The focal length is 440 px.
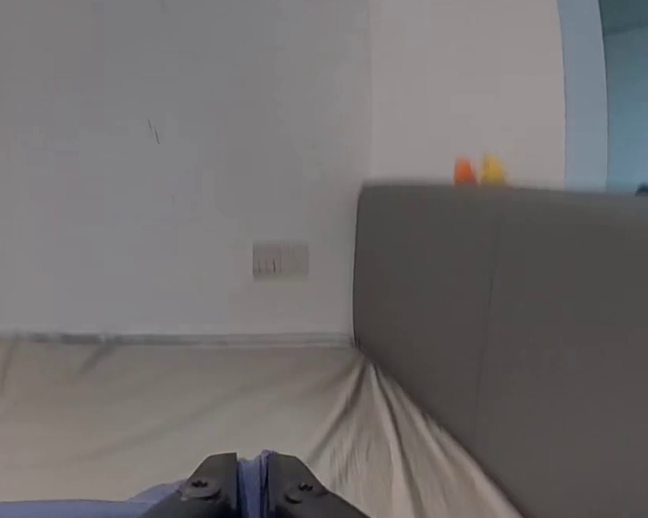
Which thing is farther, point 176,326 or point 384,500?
point 176,326

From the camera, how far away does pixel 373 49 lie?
4.292ft

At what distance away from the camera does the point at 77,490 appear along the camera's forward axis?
57.9 cm

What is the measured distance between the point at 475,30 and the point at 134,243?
3.568 feet

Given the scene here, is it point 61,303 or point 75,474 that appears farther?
point 61,303

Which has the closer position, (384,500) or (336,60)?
(384,500)

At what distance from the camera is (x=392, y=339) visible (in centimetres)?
112.4

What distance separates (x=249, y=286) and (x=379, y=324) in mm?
431

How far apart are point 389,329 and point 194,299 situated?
61.2cm

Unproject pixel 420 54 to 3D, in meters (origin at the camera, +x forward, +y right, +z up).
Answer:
(1.033, 0.256, 0.512)

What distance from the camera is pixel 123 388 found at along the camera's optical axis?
95.5cm

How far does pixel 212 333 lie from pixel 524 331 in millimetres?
993

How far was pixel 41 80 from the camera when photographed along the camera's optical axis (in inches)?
42.95

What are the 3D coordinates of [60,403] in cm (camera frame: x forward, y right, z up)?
(84.1, -59.0, -33.1)

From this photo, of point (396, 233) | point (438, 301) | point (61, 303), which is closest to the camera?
point (438, 301)

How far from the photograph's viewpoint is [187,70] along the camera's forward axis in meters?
1.209

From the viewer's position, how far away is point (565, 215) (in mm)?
555

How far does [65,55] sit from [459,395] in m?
1.402

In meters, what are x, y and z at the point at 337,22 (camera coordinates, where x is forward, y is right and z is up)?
(1.295, 0.065, 0.758)

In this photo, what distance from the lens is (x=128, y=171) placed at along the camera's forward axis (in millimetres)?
1216

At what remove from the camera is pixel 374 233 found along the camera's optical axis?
124.9 centimetres

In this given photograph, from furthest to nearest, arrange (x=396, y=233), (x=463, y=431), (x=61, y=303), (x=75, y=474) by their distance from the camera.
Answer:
(x=61, y=303)
(x=396, y=233)
(x=463, y=431)
(x=75, y=474)

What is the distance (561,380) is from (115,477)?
0.723m
